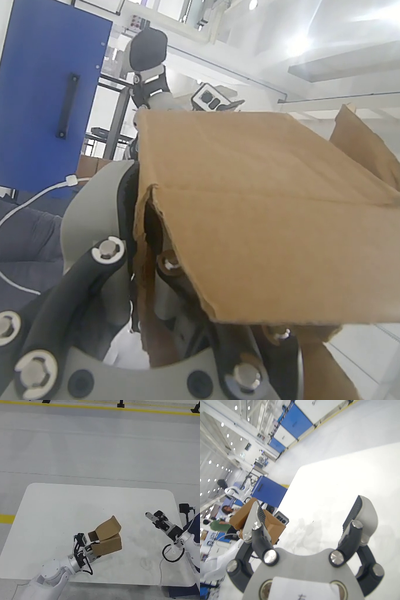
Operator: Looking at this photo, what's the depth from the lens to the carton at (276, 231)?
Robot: 4 inches
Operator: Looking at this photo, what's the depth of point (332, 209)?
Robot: 4 inches
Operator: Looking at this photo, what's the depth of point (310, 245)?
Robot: 4 inches
